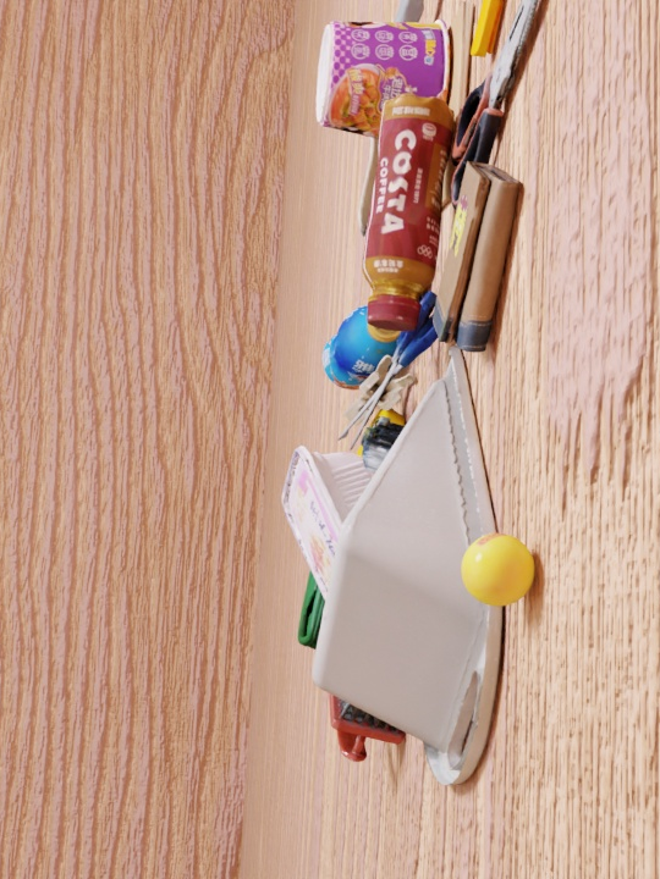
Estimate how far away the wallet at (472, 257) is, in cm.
75.4
